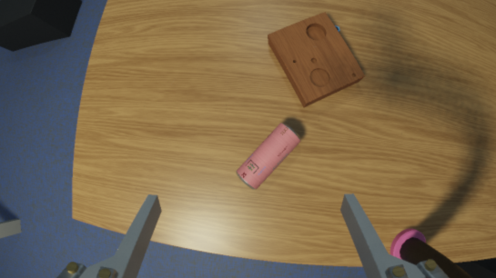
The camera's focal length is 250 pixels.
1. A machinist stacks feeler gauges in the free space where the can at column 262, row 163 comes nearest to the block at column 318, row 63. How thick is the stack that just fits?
5 cm
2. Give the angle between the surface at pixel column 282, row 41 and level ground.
0°
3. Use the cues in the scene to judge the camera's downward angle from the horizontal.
83°
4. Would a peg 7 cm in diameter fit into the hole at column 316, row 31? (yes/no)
no
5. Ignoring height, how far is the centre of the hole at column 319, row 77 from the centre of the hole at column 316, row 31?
10 cm
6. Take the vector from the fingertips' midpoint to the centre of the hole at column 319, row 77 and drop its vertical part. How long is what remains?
21 cm
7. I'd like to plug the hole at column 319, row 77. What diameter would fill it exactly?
4 cm
